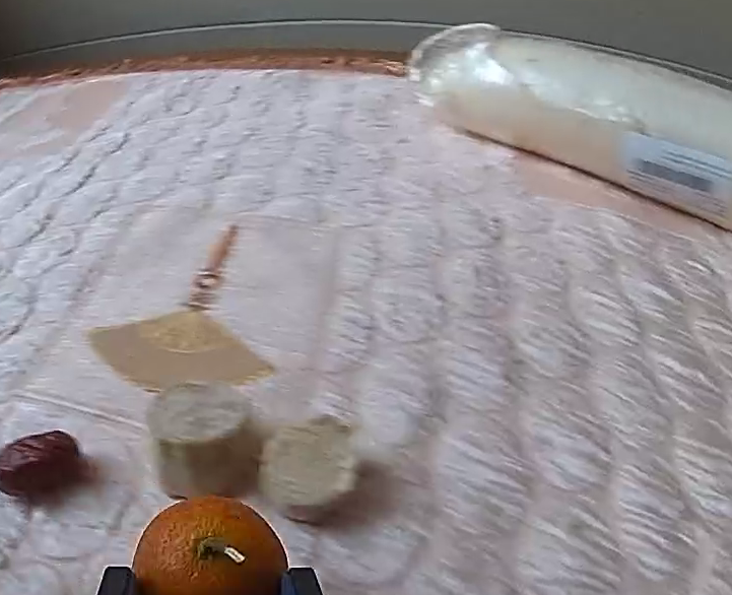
Input: Could you figure out which of the spot at pixel (670,581) and the long wrapped white radish @ (670,172) is farther away?
Output: the long wrapped white radish @ (670,172)
Input: How long would a straight line from the long wrapped white radish @ (670,172) to the spot at pixel (242,348) be? Measure in cm. Roughly is fine.
Output: 23 centimeters
Input: Need depth of the spot at pixel (242,348) from the camera. Measure in cm. Roughly is fine.
Output: 22 centimeters
Input: what depth is the spot at pixel (604,136) at
Measure in cm. Roughly is fine.
Output: 30 centimeters
Input: Which would the camera see as farther away: the spot at pixel (103,303) or the spot at pixel (718,484)?
Output: the spot at pixel (103,303)
